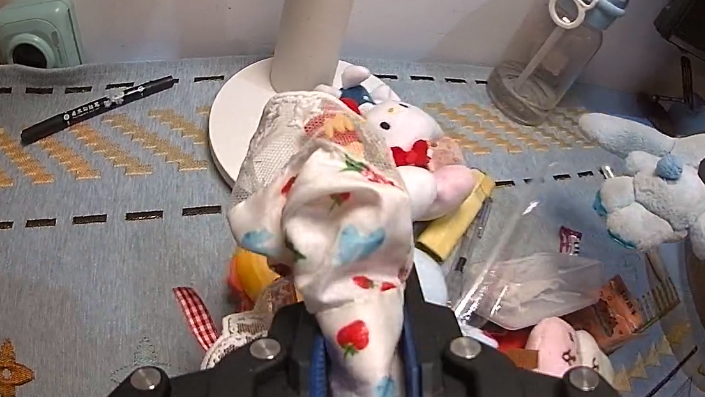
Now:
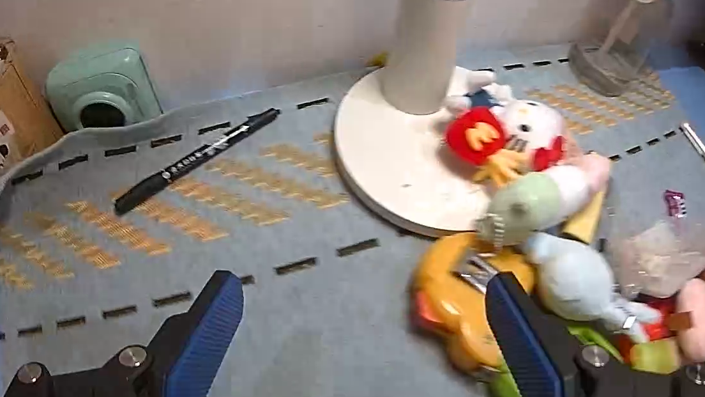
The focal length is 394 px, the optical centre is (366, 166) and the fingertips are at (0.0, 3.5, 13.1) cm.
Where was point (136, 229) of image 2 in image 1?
[32, 159]
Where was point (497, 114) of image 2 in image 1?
[364, 110]
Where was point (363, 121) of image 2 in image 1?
[239, 99]
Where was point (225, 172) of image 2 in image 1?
[115, 124]
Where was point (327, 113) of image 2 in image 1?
[217, 89]
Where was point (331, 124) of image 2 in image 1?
[214, 98]
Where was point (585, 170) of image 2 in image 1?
[440, 176]
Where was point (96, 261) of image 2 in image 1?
out of view
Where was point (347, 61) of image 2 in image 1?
[254, 45]
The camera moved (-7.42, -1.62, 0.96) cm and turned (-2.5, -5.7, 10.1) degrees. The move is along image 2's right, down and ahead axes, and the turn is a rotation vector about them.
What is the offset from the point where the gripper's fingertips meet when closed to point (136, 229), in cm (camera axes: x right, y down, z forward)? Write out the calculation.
In image 1: (32, 159)
Lens distortion: too large to triangulate
Depth by eye ≈ 23.9 cm
Right of the camera ≈ -16.1 cm
Down from the camera ≈ 4.4 cm
Offset = (right, down, depth) − fingertips = (-16.1, 4.4, 23.9) − (0.0, 3.5, 13.1) = (-16.1, 0.9, 10.8) cm
Between the fingers? no
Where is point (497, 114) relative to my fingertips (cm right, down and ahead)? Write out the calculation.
In image 1: (364, 110)
Lens distortion: small
Corrected for the turn = (364, 110) rotated by (2.5, 5.7, -10.1) degrees = (392, 90)
Parallax in x = 392 − 497 = -105 px
Pixels from centre = 392 − 366 = 26 px
Depth = (focal length × move right − pixels from centre × move ahead) ÷ parallax = (394 × (-7.42) − 26 × 0.96) ÷ (-105) = (-2923.48 − 24.96) ÷ (-105) = -2948.44 ÷ (-105) = 28.1 cm
Right of the camera ≈ 9.7 cm
Down from the camera ≈ -3.8 cm
Offset = (right, down, depth) − fingertips = (9.7, -3.8, 28.1) − (0.0, 3.5, 13.1) = (9.7, -7.3, 15.0) cm
Between the fingers? no
